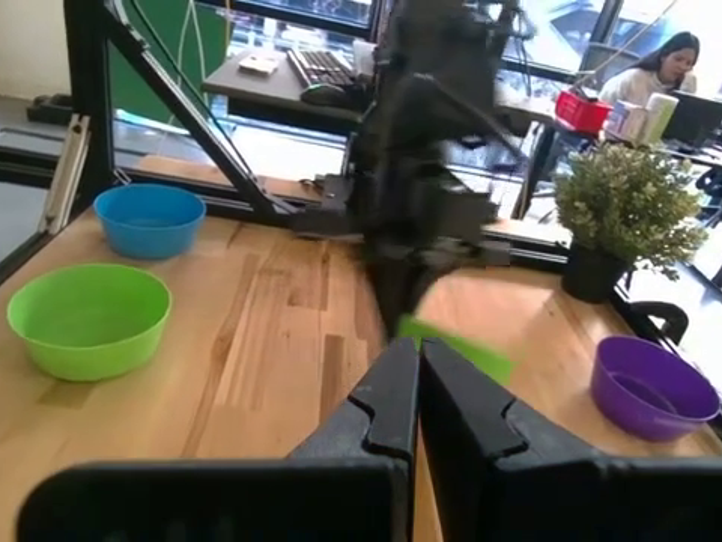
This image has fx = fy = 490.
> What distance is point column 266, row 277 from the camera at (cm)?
About 57.1 cm
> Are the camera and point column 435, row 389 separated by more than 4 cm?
Yes
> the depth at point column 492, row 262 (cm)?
About 40.2 cm
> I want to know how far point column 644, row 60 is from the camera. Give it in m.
About 2.619 m
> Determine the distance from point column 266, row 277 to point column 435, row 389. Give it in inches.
About 19.8 in
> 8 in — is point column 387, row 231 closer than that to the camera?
No
